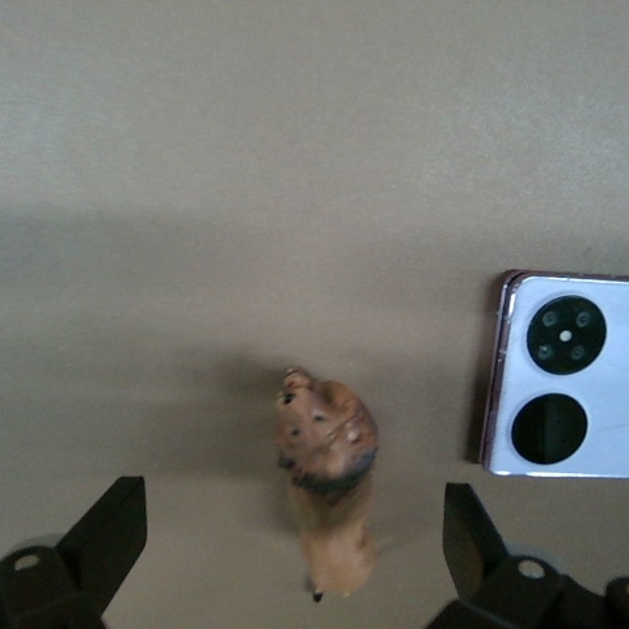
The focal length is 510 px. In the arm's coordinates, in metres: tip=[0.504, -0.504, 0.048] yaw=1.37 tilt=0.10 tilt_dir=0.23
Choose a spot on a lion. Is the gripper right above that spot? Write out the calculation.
Lion: pixel (326, 478)
Going straight down, the gripper lands at: (297, 478)
Offset right in the image ~ 0.011 m
Offset up in the image ~ 0.000 m
Image right, in the arm's axes = (cos(yaw), sin(yaw)) = (cos(1.37), sin(1.37)) = (0.199, 0.980)
Image up, in the arm's axes = (-sin(yaw), cos(yaw)) = (-0.980, 0.199)
Move = offset right * image right + offset up * image up = 0.011 * (0.199, 0.980) + 0.000 * (-0.980, 0.199) = (0.002, 0.011) m
Goal = tip + move = (0.504, -0.504) + (0.002, 0.011) = (0.506, -0.493) m
Length of the move = sqrt(0.002**2 + 0.011**2) = 0.011 m
Lined up (within 0.02 m)? 0.011 < 0.02, so yes
